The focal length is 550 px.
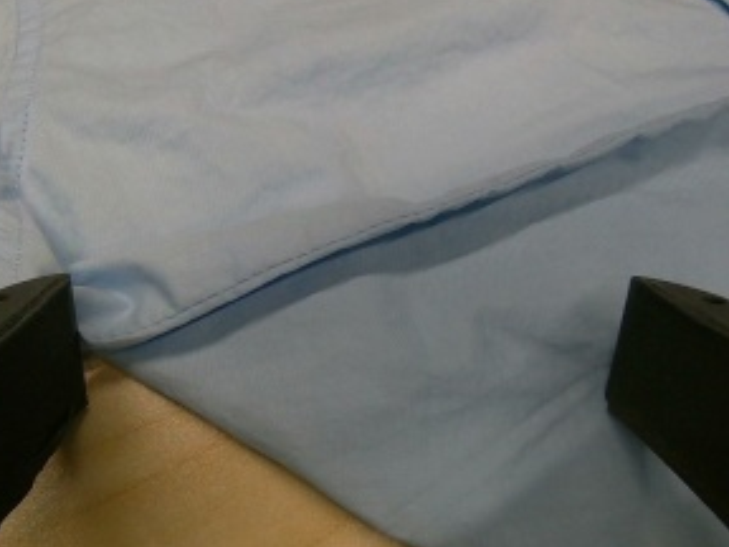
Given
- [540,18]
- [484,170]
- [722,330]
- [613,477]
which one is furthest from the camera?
[540,18]

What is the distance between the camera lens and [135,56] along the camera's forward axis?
0.121m

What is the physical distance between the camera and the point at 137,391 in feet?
0.305

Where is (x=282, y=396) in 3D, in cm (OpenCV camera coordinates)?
(-1.4, 2.1, 9.4)

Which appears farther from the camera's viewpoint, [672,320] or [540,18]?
[540,18]

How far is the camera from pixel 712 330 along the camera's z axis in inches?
2.90

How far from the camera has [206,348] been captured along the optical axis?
0.310 ft

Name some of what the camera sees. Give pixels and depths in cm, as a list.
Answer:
- fabric [330,155]: 11.5 cm

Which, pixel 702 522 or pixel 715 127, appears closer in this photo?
pixel 702 522

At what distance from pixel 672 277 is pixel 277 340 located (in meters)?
0.076

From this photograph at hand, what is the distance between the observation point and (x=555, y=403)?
3.90 inches

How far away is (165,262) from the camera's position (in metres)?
0.099

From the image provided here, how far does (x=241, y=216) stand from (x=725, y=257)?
0.094 metres

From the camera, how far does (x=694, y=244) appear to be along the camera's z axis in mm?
115

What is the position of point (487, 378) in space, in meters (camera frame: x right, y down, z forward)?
(0.021, 0.018, 0.099)

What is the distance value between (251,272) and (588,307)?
62mm

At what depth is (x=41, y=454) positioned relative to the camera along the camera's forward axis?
0.226 ft

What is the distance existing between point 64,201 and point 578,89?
115 mm
